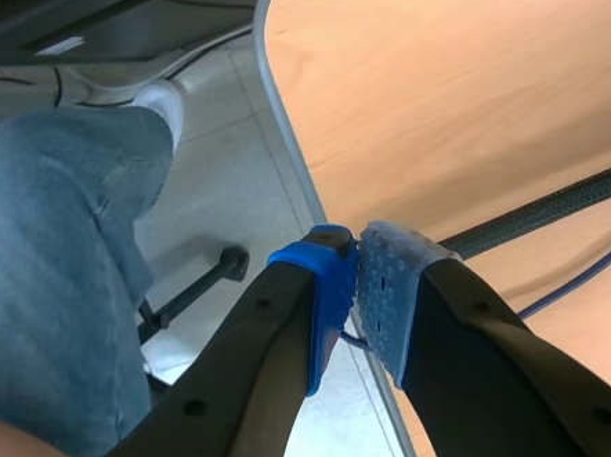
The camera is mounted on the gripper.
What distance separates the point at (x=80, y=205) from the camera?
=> 0.605 m.
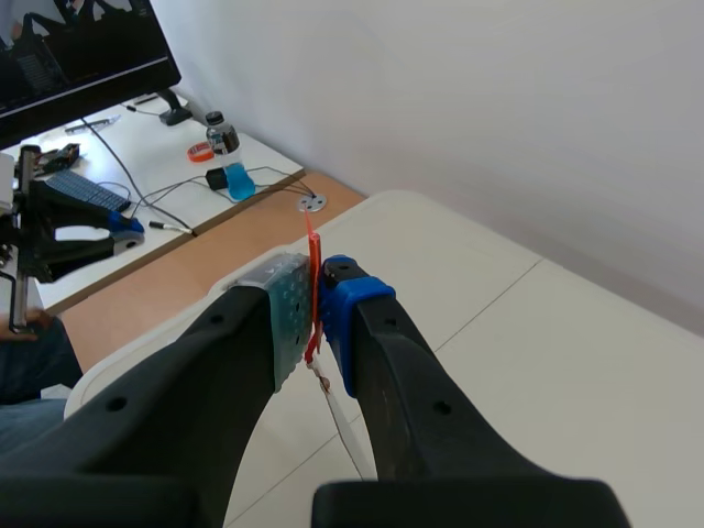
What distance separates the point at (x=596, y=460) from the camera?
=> 0.365 m.
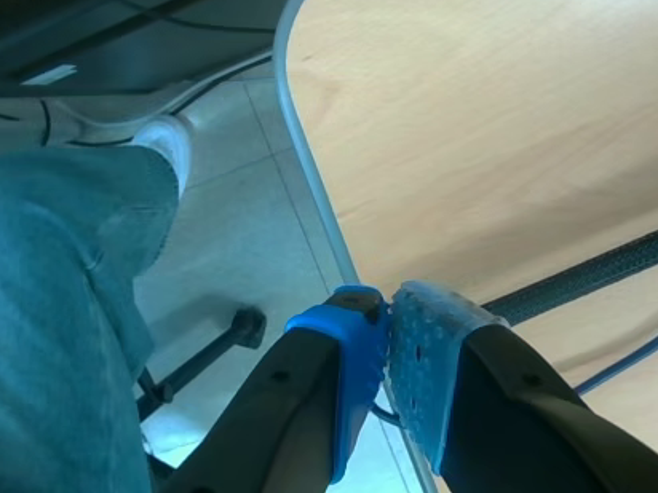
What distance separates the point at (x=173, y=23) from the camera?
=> 0.607 m.
